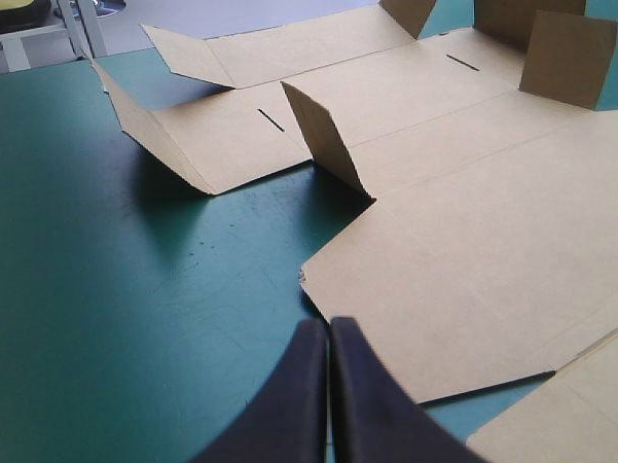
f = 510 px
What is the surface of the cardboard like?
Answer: plain, smooth and matte
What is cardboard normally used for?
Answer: packaging things
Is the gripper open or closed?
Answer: it looks closed
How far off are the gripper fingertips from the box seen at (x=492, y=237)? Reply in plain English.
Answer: Around 31.0 centimeters to the box seen at (x=492, y=237).
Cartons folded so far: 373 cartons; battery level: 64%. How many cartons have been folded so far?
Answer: So far, 373 cartons have been folded.
